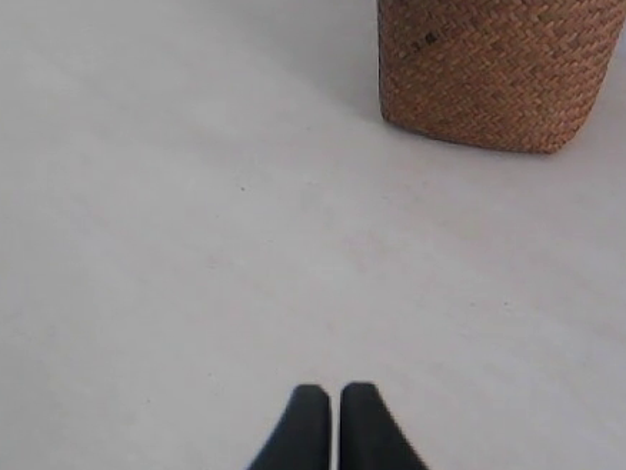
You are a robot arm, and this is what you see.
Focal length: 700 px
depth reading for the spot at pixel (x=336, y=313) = 0.458 m
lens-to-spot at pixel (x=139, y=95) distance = 0.659 m
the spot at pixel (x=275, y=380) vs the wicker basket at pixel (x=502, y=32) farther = the wicker basket at pixel (x=502, y=32)
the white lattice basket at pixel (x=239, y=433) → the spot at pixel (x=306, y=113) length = not visible
